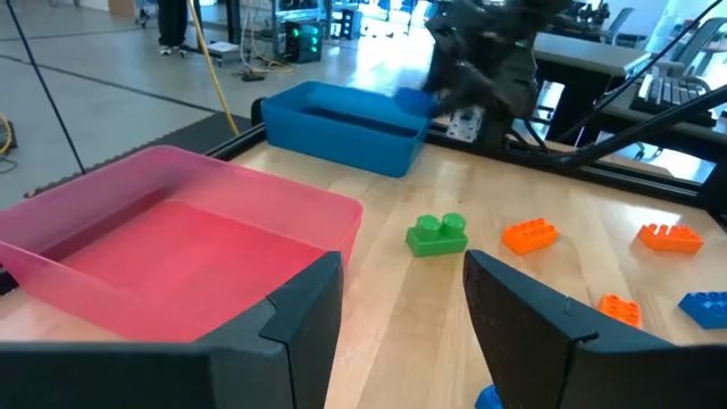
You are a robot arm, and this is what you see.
Which horizontal way, in image terms, does the orange brick located at (619, 308) need to be moved to align with the gripper?
Left.
Measured against the small green studded brick located at (435, 238), does the orange brick located at (619, 308) sit left or right in the frame?
Right.
I need the small green studded brick located at (435, 238) at the blue block located at (702, 305). Do I move it left or right in the picture?
Right.
Imagine someone sliding the blue block located at (702, 305) over to the orange block located at (528, 236). Right or left, in the image?
Left.
